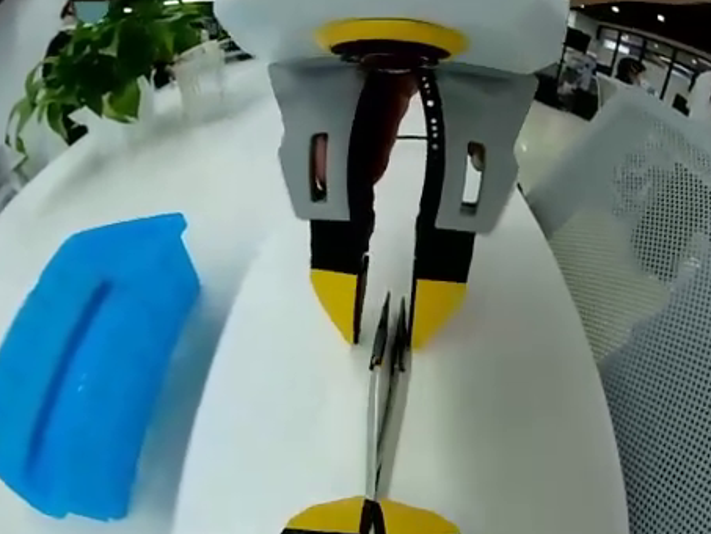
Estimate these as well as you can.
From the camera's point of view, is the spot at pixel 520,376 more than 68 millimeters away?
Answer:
yes
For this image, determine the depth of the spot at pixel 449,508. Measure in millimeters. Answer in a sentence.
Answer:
The distance from the camera to the spot at pixel 449,508 is 107 millimeters.
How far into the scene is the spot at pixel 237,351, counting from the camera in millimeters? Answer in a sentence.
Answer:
In camera coordinates, the spot at pixel 237,351 has a depth of 168 millimeters.
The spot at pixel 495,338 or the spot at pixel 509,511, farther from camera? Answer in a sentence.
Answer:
Between the spot at pixel 495,338 and the spot at pixel 509,511, the one lying at greater depth is the spot at pixel 495,338.
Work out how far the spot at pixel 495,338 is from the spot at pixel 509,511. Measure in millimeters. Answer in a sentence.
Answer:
Going straight from the spot at pixel 495,338 to the spot at pixel 509,511 covers 94 millimeters.
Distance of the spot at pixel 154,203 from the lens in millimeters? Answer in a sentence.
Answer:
The z-distance from the camera to the spot at pixel 154,203 is 300 millimeters.
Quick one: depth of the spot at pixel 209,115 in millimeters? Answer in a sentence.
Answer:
Relative to the camera, the spot at pixel 209,115 sits at a depth of 515 millimeters.
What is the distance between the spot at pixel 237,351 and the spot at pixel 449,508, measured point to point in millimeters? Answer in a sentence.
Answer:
The Euclidean distance from the spot at pixel 237,351 to the spot at pixel 449,508 measures 132 millimeters.
